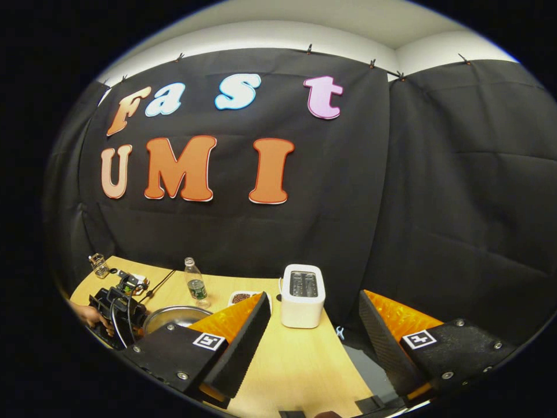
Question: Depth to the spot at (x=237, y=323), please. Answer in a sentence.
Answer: The spot at (x=237, y=323) has a depth from the camera of 9.5 cm.

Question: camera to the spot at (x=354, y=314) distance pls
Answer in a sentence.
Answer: The spot at (x=354, y=314) sits 86.3 cm from the camera.

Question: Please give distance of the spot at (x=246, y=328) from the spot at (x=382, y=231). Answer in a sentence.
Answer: The real-world distance between the spot at (x=246, y=328) and the spot at (x=382, y=231) is approximately 89.8 cm.

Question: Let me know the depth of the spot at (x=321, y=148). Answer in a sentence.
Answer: Along the camera's viewing axis, the spot at (x=321, y=148) is 78.9 cm out.

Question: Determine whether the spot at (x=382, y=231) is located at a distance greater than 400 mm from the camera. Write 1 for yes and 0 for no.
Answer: 1

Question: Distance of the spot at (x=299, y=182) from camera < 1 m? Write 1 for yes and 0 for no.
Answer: 1

